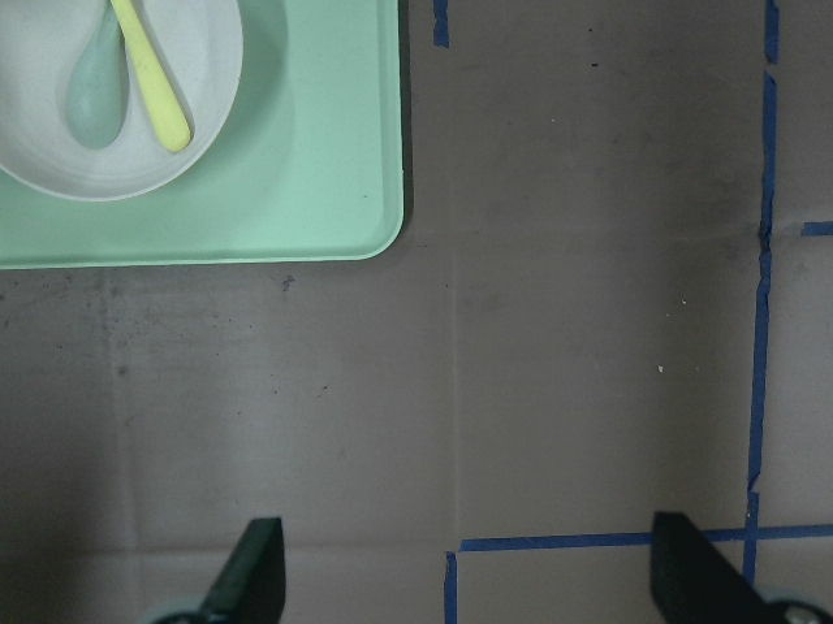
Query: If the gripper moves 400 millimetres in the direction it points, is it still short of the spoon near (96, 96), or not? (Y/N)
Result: N
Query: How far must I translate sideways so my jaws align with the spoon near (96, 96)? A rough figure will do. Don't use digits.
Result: Two hundred thirty-eight millimetres left
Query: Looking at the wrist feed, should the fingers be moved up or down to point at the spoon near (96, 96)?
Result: Up
